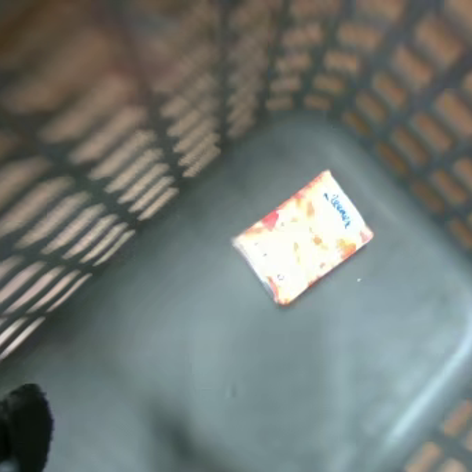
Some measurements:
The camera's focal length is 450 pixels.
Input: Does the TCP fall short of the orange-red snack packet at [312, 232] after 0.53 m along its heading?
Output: no
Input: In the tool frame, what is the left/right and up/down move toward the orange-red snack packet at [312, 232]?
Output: right: 0.031 m; down: 0.055 m
